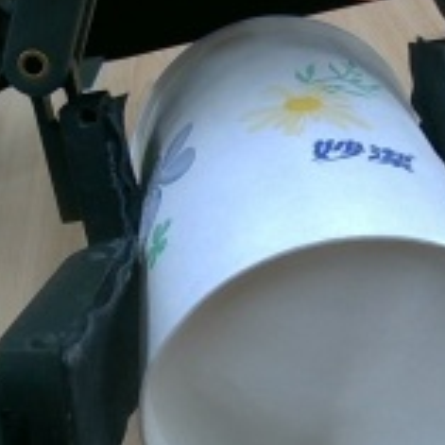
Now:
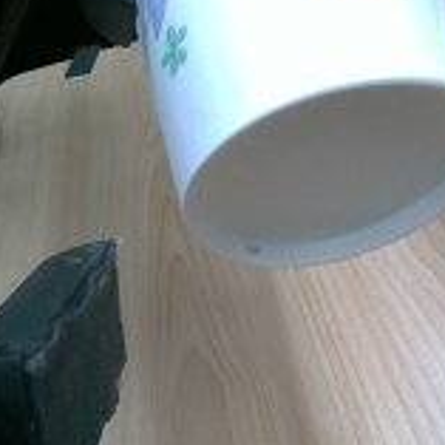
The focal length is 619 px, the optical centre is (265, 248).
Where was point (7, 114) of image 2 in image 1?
out of view
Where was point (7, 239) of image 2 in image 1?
out of view
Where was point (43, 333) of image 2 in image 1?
on the gripper
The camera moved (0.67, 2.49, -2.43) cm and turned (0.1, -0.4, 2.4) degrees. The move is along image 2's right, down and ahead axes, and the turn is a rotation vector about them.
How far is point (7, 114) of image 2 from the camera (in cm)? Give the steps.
Match in image 1: out of view, so can't triangulate
Depth by eye ≈ 45.2 cm
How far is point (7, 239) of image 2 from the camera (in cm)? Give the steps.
Match in image 1: out of view, so can't triangulate
Depth by eye ≈ 34.7 cm
